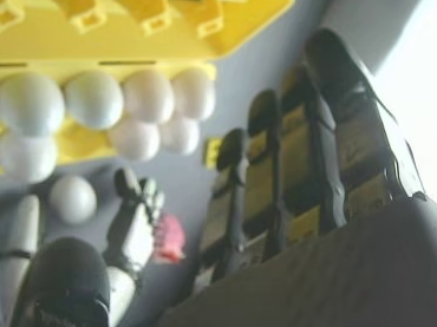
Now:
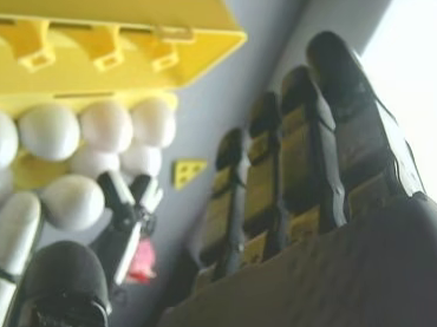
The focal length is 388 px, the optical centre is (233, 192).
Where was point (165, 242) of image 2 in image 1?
[194, 223]
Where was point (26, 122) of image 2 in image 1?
[72, 89]
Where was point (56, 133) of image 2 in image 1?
[101, 101]
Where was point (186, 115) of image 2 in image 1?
[221, 89]
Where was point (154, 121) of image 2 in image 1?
[194, 92]
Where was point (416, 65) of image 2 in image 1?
out of view
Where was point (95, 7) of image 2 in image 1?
out of view
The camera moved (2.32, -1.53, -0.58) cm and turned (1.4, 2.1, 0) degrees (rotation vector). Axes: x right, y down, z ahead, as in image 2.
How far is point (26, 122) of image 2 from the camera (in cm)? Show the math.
Match in image 1: (72, 89)
Lens distortion: small
With the camera's turn undone = (72, 89) rotated by (-1.4, -2.1, 0) degrees = (56, 98)
Disparity in x = 56 − 26 = 30 px
Pixels from centre = 56 − 233 = -177 px
Depth = (focal length × move right − pixels from centre × move ahead) / disparity = (388 × 2.32 − (-177) × (-0.58)) / 30 = (900.16 − 102.66) / 30 = 797.5 / 30 = 26.6 cm
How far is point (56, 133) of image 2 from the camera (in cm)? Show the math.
Match in image 1: (101, 101)
Lens distortion: small
With the camera's turn undone = (101, 101) rotated by (-1.4, -2.1, 0) degrees = (86, 110)
Disparity in x = 86 − 56 = 30 px
Pixels from centre = 86 − 233 = -147 px
Depth = (focal length × move right − pixels from centre × move ahead) / disparity = (388 × 2.32 − (-147) × (-0.58)) / 30 = (900.16 − 85.26) / 30 = 814.9 / 30 = 27.2 cm
